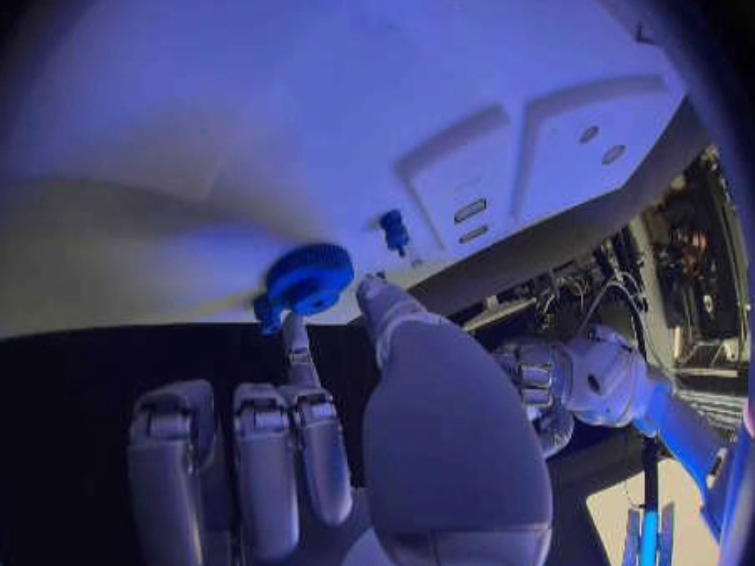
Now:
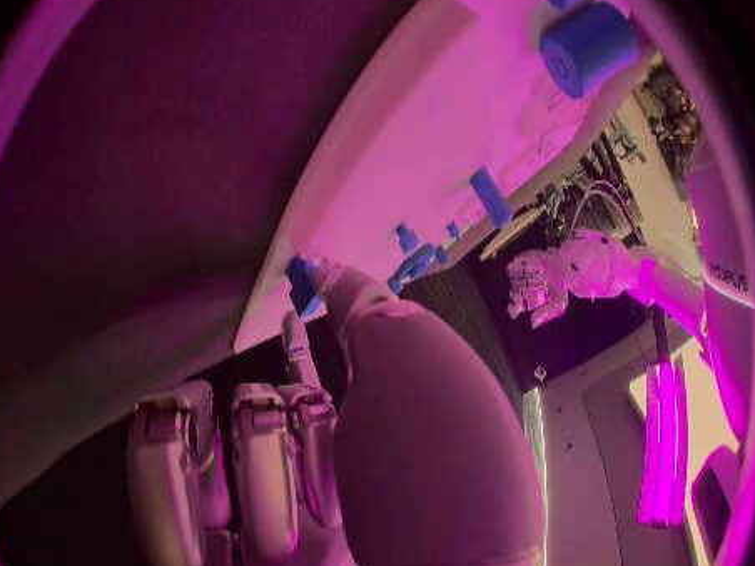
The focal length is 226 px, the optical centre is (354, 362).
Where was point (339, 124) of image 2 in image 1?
out of view
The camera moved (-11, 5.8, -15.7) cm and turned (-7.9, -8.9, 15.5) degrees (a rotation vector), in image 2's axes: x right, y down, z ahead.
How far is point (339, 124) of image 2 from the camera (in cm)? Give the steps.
In image 1: out of view, so can't triangulate
Estimated depth ≈ 6.6 cm
